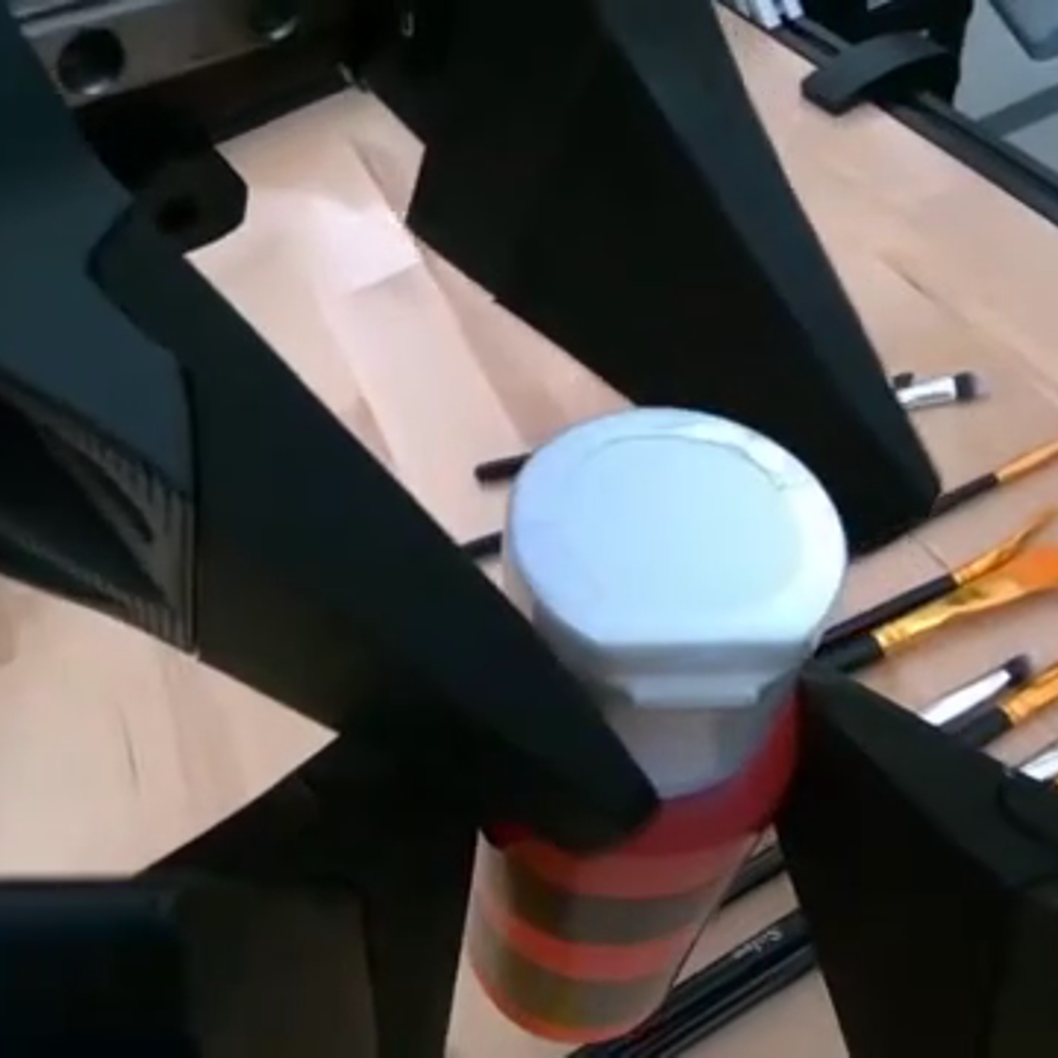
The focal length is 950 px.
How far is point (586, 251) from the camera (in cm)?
10.4
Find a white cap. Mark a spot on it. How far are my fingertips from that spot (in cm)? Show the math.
Where the fingertips would meet: pixel (628, 704), depth ≈ 11.0 cm
White cap: pixel (671, 524), depth ≈ 7.4 cm
Forward = object depth - fingertip depth = 7.4 - 11.0 = -3.6 cm
Right of the fingertips ≈ 0.0 cm
Down from the fingertips ≈ -2.0 cm
Total distance = √(forward² + right² + down²) = √((-3.6)² + 0.0² + (-2.0)²) = 4.1 cm
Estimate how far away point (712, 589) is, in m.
0.07
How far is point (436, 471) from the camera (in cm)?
31.9
